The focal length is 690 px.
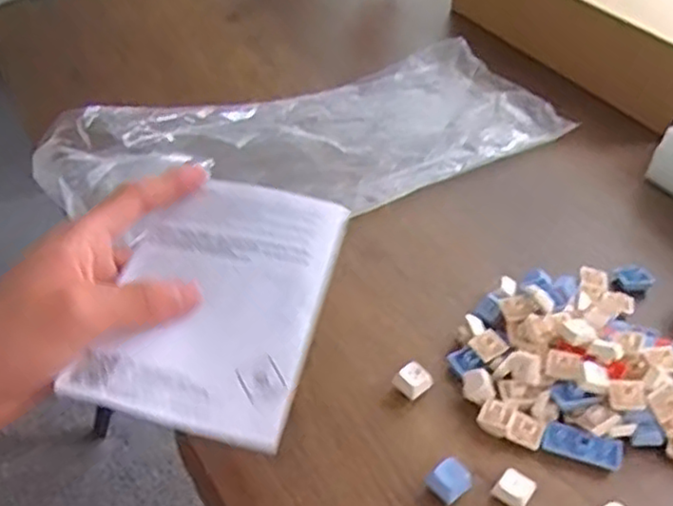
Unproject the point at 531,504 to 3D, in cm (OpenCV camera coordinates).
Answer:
(10.4, 13.3, 36.6)

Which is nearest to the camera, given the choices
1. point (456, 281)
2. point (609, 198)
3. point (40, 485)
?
point (456, 281)

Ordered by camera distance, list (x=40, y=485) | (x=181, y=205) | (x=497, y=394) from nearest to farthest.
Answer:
1. (x=181, y=205)
2. (x=497, y=394)
3. (x=40, y=485)

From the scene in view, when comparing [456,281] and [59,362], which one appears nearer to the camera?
[59,362]

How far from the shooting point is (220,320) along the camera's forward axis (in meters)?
0.33

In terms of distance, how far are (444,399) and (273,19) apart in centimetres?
57.1

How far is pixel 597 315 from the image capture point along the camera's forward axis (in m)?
0.45

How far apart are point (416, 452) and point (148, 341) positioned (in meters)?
0.17

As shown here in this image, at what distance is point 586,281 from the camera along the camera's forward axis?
19.25 inches

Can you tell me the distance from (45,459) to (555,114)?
99.5cm

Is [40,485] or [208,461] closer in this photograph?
[208,461]

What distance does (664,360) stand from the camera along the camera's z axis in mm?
416

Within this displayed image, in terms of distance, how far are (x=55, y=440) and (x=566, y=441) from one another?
102.5 centimetres

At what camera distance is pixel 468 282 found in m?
0.51

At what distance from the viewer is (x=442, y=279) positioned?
0.51m

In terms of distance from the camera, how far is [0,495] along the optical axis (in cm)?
114.9

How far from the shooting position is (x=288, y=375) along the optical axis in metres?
0.32

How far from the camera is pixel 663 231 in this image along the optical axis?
566 millimetres

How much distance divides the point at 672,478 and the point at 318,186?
32.9 cm

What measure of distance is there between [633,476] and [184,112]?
1.497ft

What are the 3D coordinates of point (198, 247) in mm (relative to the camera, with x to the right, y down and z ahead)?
(-73, -3, 362)

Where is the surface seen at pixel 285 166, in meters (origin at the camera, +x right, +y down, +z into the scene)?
(-0.043, -0.073, 0.585)
